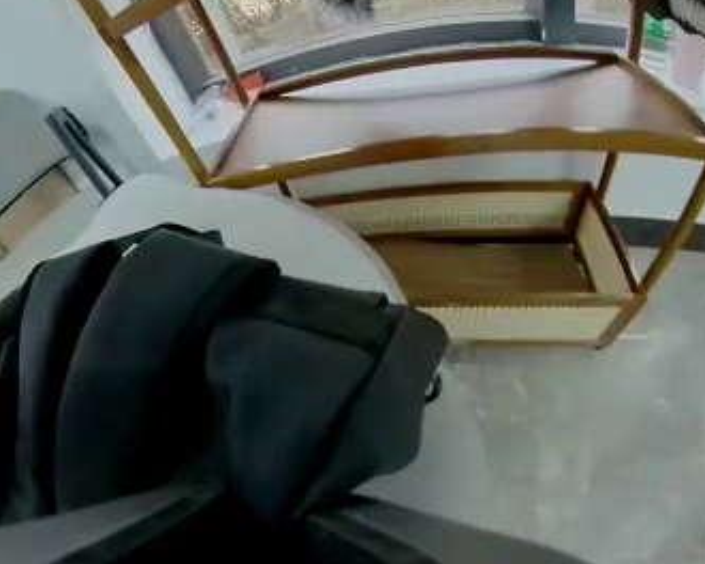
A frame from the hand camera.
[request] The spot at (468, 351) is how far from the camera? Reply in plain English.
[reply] Looks like 72.9 cm.
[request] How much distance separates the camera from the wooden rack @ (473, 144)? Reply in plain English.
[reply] 34.4 cm from the camera.
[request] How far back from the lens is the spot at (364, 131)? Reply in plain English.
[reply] That's 41.5 cm.
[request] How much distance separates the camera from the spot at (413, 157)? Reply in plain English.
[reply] The spot at (413, 157) sits about 35.4 cm away.
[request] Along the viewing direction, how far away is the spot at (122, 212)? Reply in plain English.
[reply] About 37.7 cm.
